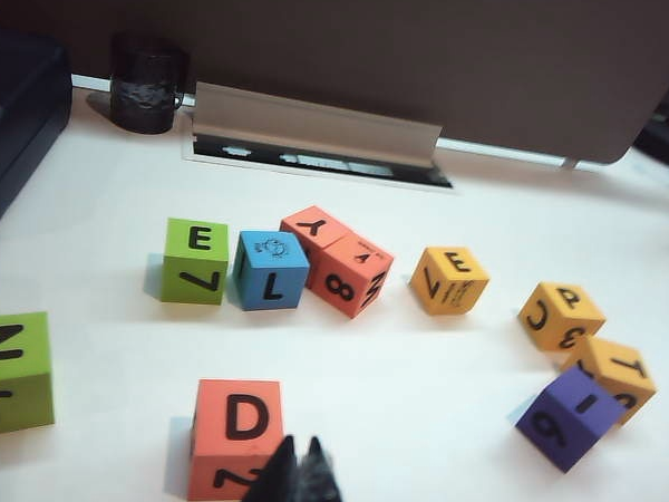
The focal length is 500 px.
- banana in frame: no
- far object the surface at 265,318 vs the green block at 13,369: the surface at 265,318
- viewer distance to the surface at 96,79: 0.717 metres
